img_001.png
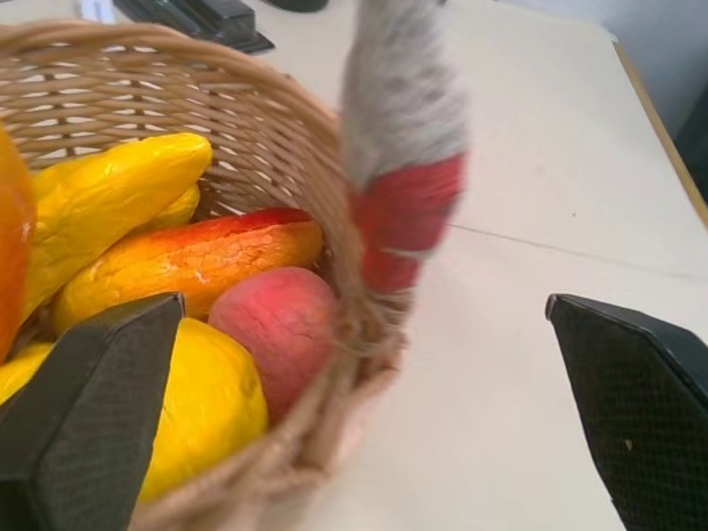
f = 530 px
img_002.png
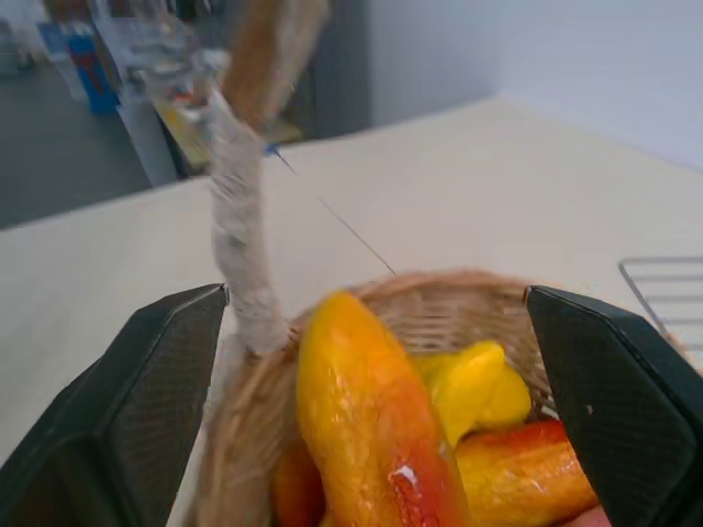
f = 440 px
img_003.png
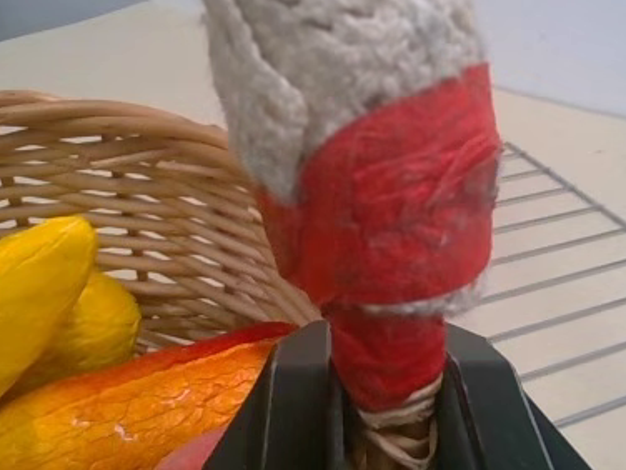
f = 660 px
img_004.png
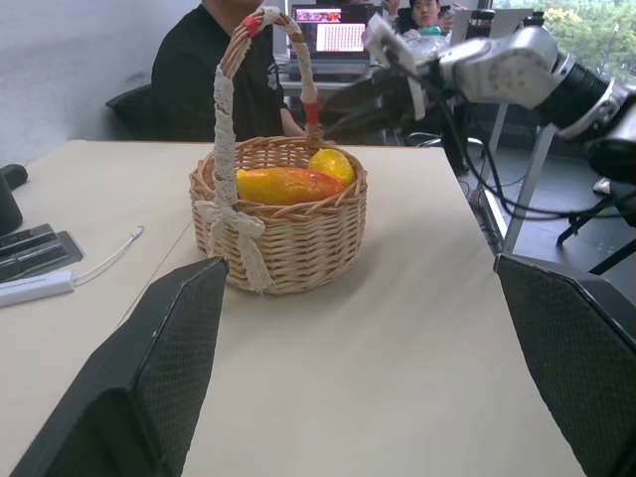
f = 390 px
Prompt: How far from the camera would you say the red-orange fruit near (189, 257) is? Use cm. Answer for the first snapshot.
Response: Somewhere near 21.4 centimetres.

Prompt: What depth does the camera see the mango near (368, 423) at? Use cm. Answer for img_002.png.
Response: Looks like 14.1 centimetres.

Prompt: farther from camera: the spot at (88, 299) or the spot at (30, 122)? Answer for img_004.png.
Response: Farther: the spot at (30, 122)

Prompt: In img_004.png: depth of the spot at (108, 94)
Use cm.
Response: It's 90.6 centimetres away.

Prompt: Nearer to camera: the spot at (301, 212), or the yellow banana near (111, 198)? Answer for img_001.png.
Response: Looks like the yellow banana near (111, 198).

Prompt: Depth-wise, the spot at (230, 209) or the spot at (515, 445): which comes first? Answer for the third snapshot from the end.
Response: That's the spot at (230, 209).

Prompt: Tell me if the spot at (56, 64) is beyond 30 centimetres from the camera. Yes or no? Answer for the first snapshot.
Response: no

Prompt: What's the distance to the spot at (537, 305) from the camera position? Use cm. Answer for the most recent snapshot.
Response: It's about 8.4 centimetres away.

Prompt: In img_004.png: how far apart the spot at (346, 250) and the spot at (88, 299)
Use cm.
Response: 27.4 centimetres

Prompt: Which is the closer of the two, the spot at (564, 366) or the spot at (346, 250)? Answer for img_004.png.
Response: The nearer one is the spot at (564, 366).

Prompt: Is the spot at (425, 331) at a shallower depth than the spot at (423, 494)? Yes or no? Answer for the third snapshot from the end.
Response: no

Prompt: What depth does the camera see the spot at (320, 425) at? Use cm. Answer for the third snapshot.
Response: I'd say 6.5 centimetres.

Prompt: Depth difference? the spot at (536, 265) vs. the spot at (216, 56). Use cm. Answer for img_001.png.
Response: Estimated 10.3 centimetres.

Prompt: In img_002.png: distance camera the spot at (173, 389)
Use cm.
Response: I'd estimate 7.2 centimetres.

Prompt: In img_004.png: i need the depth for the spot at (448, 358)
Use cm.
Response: 34.2 centimetres or so.

